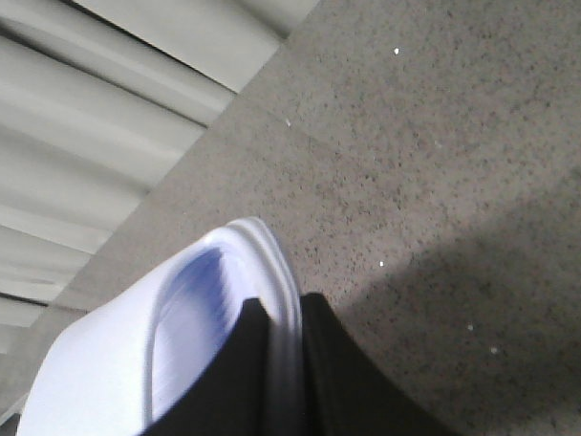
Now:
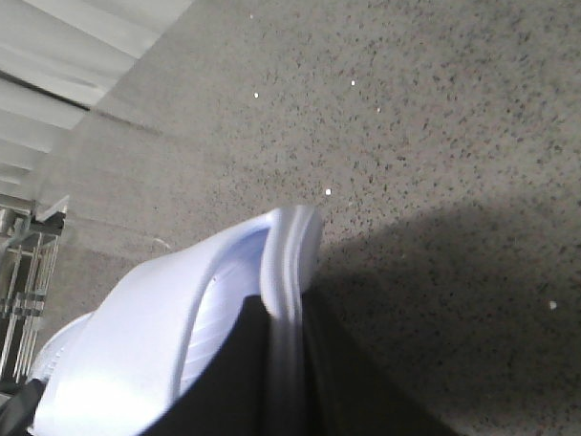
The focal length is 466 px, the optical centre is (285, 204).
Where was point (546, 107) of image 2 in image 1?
[366, 260]
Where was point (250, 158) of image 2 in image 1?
hidden
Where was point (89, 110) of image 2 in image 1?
[48, 306]
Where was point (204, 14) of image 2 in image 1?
[148, 214]
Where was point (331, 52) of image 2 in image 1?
hidden
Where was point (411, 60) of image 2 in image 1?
[291, 237]
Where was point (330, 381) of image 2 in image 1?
on the gripper
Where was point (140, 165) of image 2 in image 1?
hidden
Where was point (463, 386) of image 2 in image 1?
out of view
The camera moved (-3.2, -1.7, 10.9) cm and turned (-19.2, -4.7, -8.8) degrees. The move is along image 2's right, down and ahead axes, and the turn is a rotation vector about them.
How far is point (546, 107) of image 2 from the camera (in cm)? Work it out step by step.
In image 1: (366, 260)
Lens distortion: small
With the camera's turn undone = (366, 260) rotated by (19.2, 4.7, 8.8) degrees = (410, 117)
Parallax in x = 410 - 546 = -136 px
Pixels from centre = 410 - 285 = 125 px
Depth = (focal length · move right - pixels from centre · move ahead) / parallax = (466 · (-3.2) - 125 · 10.9) / (-136) = (-1491.2 - 1362.5) / (-136) = -2853.7 / (-136) = 21.0 cm
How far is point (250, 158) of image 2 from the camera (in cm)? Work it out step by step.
In image 1: hidden, so can't triangulate
Estimated depth ≈ 40.0 cm
